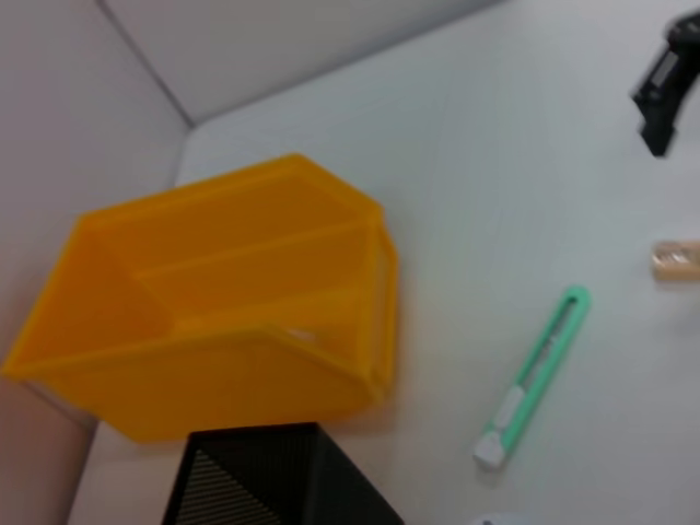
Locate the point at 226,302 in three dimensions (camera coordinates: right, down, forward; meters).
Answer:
(-0.091, 0.029, 0.522)

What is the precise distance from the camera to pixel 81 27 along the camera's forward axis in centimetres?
63.5

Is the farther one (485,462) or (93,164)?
(93,164)

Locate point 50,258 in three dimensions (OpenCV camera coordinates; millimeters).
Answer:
(-228, -5, 525)

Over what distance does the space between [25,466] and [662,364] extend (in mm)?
409

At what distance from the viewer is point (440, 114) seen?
59.6cm

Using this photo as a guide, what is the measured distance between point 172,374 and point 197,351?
0.035m

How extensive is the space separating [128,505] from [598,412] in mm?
306

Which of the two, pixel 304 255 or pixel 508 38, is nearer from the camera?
pixel 304 255

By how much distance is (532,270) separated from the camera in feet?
1.449

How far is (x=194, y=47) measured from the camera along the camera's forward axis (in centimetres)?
71.2

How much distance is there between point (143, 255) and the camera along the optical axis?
492 mm

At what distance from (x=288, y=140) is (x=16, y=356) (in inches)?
14.05

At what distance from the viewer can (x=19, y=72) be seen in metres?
0.542

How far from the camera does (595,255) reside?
0.429 meters

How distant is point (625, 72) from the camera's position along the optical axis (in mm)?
530

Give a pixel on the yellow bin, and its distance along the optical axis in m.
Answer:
[219,318], 0.533 m

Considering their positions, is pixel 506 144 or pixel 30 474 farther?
pixel 506 144
